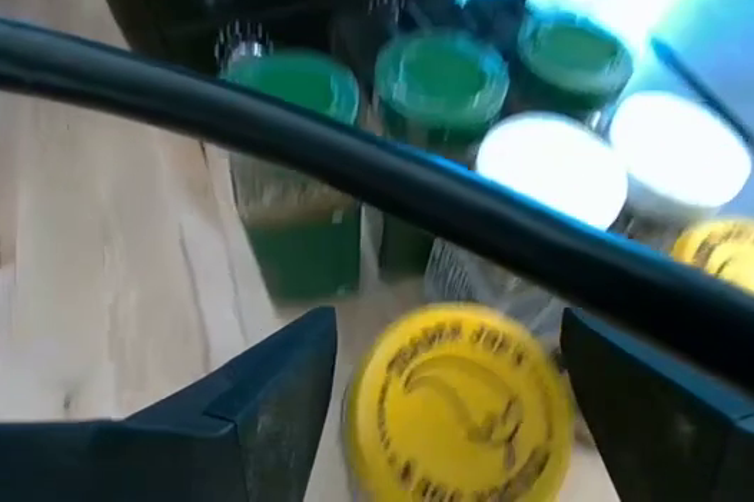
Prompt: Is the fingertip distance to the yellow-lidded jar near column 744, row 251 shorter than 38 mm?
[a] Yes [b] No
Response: [b] No

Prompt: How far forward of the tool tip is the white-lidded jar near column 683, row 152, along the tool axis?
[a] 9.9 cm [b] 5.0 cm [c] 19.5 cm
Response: [b] 5.0 cm

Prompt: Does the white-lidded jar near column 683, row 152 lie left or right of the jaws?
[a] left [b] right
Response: [b] right

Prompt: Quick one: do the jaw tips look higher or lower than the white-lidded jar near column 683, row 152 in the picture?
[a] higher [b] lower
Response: [b] lower

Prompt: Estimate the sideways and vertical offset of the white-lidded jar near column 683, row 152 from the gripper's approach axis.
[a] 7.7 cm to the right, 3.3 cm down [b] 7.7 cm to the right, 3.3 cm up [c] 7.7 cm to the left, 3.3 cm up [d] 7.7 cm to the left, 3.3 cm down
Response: [b] 7.7 cm to the right, 3.3 cm up

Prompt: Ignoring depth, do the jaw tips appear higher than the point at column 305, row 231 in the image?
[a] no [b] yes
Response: [a] no

